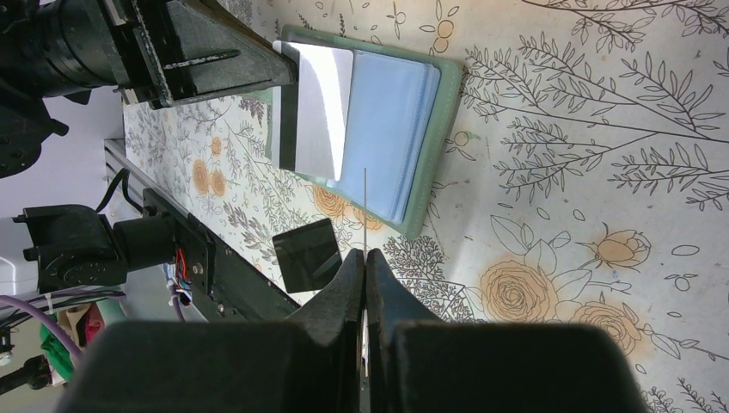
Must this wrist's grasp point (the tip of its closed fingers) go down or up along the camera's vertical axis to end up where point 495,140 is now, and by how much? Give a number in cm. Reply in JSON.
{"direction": "up", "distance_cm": 5.4}

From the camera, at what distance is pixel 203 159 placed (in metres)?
0.408

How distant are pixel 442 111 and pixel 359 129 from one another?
5.6 centimetres

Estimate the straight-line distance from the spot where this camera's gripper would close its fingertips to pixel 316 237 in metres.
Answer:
0.153

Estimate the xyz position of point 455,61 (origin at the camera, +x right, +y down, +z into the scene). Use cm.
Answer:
(4.6, -7.8, 19.5)

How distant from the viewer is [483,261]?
20.4 centimetres

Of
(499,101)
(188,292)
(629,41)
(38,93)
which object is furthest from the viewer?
(188,292)

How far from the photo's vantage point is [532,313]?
7.51 inches

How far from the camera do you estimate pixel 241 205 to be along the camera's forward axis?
0.369 m

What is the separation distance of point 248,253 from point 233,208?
49 millimetres

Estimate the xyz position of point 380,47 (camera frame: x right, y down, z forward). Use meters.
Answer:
(0.007, -0.098, 0.223)

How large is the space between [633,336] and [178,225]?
0.465 m

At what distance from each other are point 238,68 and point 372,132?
96mm

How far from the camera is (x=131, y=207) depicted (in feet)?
1.916

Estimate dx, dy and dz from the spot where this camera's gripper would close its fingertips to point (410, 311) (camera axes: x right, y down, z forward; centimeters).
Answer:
(1.0, 0.4, -6.6)

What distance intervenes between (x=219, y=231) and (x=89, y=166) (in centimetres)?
42.8

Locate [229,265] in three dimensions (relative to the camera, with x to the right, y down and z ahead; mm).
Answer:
(-152, 60, 405)

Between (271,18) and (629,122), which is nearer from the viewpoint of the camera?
(629,122)

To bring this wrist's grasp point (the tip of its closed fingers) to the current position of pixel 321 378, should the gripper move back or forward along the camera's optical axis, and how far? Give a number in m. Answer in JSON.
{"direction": "back", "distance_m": 0.105}

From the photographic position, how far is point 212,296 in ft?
1.445

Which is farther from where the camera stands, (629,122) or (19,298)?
(19,298)

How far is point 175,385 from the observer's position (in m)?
0.030

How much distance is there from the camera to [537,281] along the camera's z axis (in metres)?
0.186

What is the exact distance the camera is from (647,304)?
15.7cm

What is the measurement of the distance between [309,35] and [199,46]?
7.3 centimetres

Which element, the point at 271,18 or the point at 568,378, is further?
the point at 271,18

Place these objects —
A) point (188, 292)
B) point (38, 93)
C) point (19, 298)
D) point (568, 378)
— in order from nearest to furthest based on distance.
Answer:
1. point (568, 378)
2. point (38, 93)
3. point (19, 298)
4. point (188, 292)
